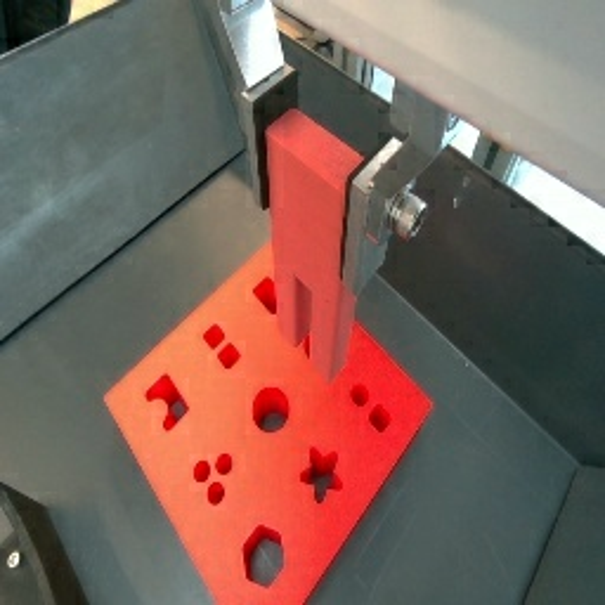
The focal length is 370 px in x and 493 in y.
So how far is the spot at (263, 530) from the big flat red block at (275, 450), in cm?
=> 5.2
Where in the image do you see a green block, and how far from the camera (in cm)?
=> Green block not visible
